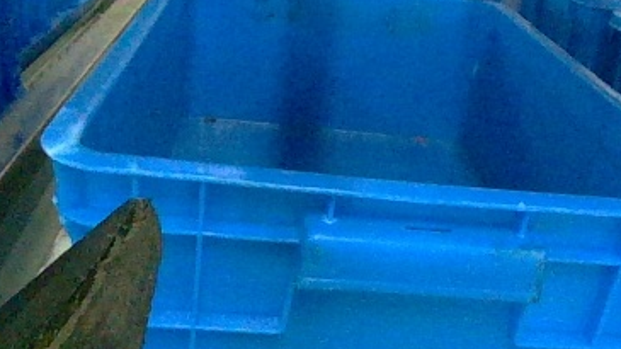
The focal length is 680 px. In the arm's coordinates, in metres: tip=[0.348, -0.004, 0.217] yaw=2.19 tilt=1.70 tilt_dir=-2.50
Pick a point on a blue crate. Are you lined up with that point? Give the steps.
Blue crate: at (366, 201)
Where the gripper would land if lowered straight down: below the image
Gap right in the image ≈ 0.010 m
Gap up in the image ≈ 0.152 m
Image right, in the arm's axes = (cos(yaw), sin(yaw)) = (cos(2.19), sin(2.19)) = (-0.580, 0.814)
Image up, in the arm's axes = (-sin(yaw), cos(yaw)) = (-0.814, -0.580)
Move = gap right × image right + gap up × image up = 0.010 × (-0.580, 0.814) + 0.152 × (-0.814, -0.580) = (-0.130, -0.080) m
Goal = tip + move = (0.348, -0.004) + (-0.130, -0.080) = (0.218, -0.084) m
Length of the move = √((-0.130)² + (-0.080)²) = 0.153 m
Lined up (within 0.02 m)? 0.153 ≥ 0.02, so no
